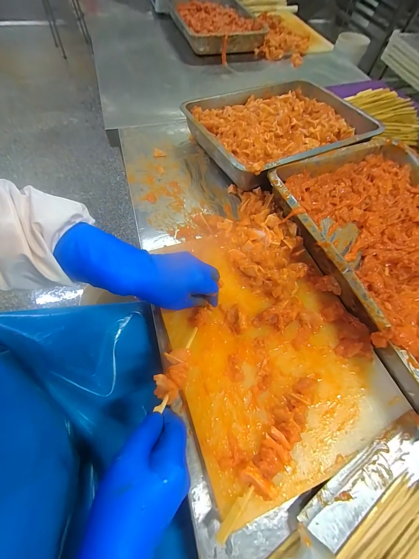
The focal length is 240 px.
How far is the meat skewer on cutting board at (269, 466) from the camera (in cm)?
28.1
